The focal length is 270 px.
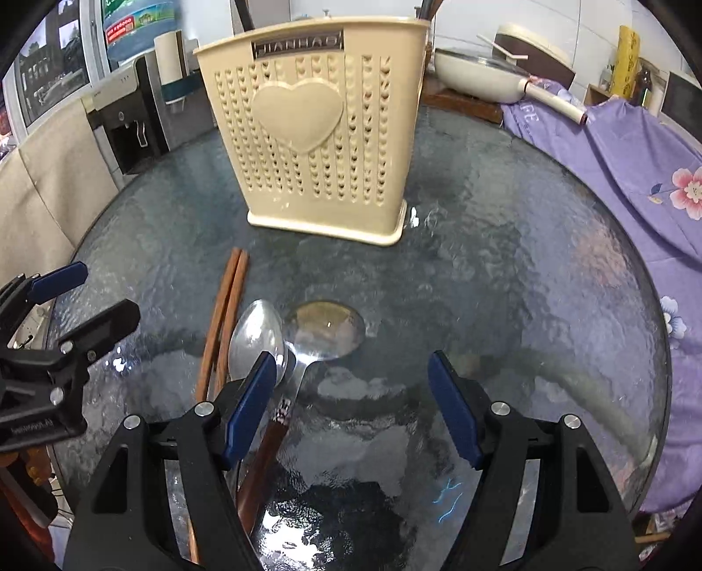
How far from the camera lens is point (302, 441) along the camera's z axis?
12.1 centimetres

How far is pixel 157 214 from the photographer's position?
0.247 meters

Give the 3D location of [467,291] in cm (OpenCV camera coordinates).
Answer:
(8.1, 0.6, 17.6)

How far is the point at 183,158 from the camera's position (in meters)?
0.338

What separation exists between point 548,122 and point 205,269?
2.543ft

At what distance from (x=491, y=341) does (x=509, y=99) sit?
704 mm

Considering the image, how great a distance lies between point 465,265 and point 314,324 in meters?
0.118

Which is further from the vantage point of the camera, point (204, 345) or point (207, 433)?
point (204, 345)

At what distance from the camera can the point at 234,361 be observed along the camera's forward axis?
13.9cm

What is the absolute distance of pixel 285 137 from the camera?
5.75 inches

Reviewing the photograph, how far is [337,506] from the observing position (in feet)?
0.328

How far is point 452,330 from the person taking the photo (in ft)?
0.521

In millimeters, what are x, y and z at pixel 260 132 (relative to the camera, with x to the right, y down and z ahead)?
(-58, -96, 147)

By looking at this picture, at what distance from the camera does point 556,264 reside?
0.630ft

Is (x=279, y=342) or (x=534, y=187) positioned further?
(x=534, y=187)

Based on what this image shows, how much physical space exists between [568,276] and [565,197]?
0.539ft

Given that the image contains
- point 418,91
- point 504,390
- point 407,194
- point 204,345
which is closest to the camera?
point 418,91

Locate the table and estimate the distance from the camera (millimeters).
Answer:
(505, 272), 186 millimeters
